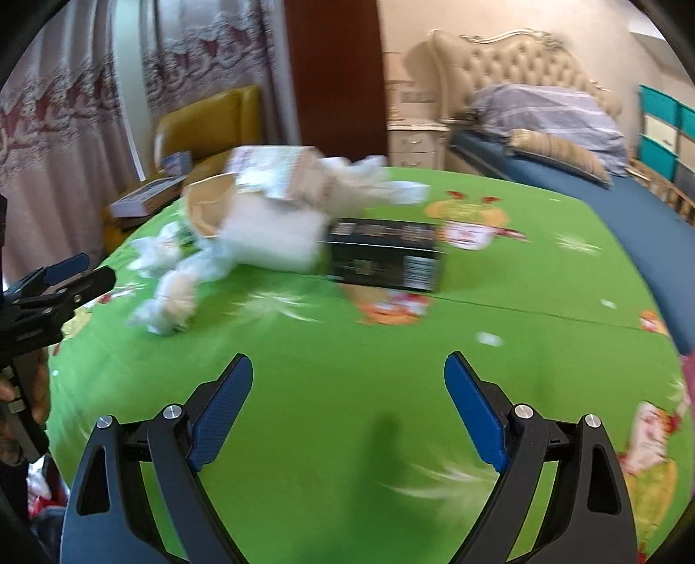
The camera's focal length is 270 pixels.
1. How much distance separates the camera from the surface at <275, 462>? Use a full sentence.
Relative to the camera, the surface at <275, 462> sits at a depth of 112 millimeters.
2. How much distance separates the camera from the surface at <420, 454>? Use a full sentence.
Relative to the camera, the surface at <420, 454> sits at a depth of 110 millimeters.
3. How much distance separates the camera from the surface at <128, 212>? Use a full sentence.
Relative to the camera, the surface at <128, 212> sits at a depth of 904 millimeters.
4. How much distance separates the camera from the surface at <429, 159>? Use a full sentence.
Relative to the camera, the surface at <429, 159> sits at a depth of 1455 millimeters.
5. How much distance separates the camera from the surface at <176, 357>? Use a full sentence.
Relative to the camera, the surface at <176, 357> sits at a depth of 167 millimeters.
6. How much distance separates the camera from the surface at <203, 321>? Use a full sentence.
Relative to the camera, the surface at <203, 321> sits at a depth of 193 millimeters.
